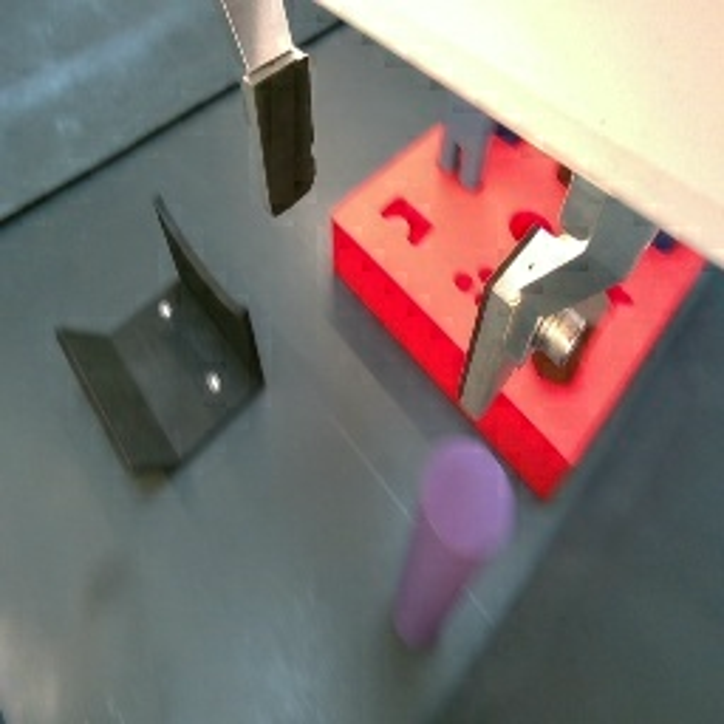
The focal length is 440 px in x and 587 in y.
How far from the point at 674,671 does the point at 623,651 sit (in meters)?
0.022

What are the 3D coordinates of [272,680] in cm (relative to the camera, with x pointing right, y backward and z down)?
(-4.9, -26.7, 14.5)

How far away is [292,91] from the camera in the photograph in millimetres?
140

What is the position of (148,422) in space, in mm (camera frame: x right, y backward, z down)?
(-152, -326, 34)

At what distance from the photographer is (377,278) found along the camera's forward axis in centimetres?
35.6

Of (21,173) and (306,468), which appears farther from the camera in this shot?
(21,173)

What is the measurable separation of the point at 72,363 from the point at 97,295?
0.092 m

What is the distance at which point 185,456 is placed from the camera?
1.060 ft

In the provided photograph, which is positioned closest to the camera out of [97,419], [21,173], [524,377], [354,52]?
[524,377]

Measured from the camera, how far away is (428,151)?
1.322 ft

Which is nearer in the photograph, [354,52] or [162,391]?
[162,391]

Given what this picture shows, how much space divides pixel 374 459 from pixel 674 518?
18.6cm

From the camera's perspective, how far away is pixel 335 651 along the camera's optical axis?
273 millimetres

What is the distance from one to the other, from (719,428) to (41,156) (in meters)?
0.606

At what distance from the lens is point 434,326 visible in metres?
0.323

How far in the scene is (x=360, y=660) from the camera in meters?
0.271

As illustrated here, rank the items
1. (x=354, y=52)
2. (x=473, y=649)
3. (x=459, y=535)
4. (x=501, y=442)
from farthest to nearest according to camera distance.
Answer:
(x=354, y=52), (x=501, y=442), (x=473, y=649), (x=459, y=535)

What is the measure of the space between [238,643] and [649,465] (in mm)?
279

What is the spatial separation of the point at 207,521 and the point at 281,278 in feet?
0.572

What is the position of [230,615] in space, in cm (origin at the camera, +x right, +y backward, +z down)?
(-7.9, -28.2, 12.2)

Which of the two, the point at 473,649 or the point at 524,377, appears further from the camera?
the point at 524,377

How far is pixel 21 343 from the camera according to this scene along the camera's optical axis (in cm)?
37.4

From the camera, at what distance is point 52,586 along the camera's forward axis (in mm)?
290
